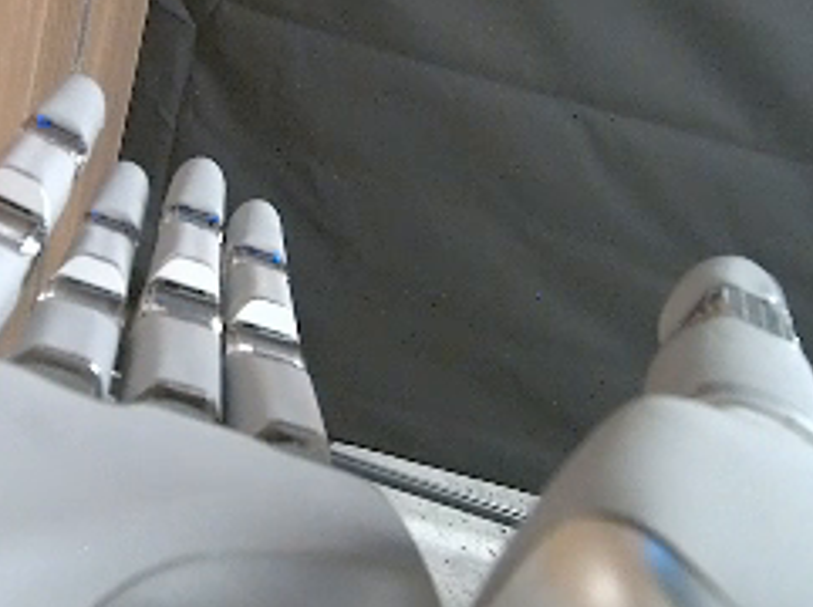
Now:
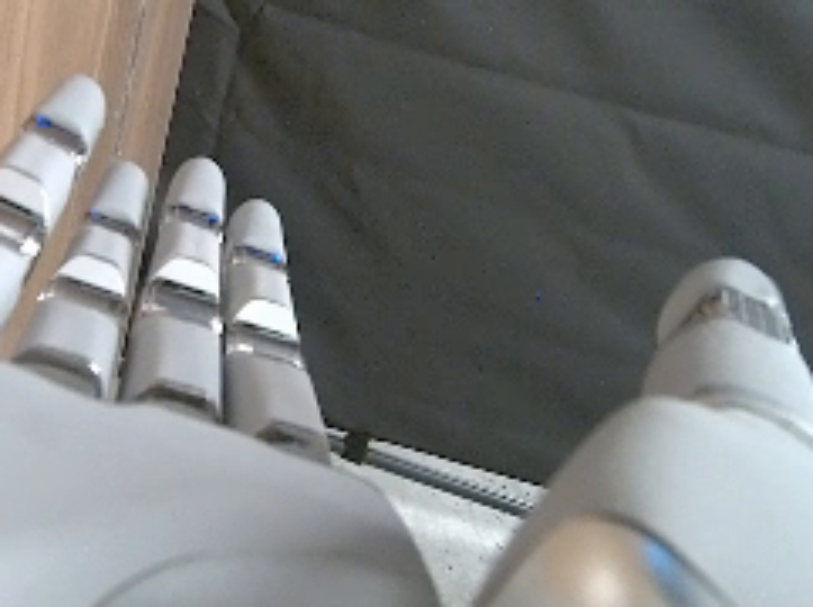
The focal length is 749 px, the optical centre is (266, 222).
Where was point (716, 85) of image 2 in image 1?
[670, 84]
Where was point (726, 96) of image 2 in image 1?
[680, 94]
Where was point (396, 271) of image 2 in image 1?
[357, 272]
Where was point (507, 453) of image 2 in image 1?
[473, 454]
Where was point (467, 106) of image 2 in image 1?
[426, 104]
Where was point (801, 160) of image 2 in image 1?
[753, 157]
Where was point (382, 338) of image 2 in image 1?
[345, 340]
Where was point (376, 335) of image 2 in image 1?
[338, 337]
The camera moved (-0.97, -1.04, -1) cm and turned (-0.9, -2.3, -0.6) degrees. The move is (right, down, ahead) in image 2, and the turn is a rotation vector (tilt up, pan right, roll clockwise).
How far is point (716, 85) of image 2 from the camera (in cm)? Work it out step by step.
Match in image 1: (670, 84)
Lens distortion: small, but non-square pixels can throw off triangulation
Depth by eye ≈ 73.0 cm
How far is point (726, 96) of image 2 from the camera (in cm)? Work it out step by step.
Match in image 1: (680, 94)
Lens distortion: small, but non-square pixels can throw off triangulation
Depth by eye ≈ 73.3 cm
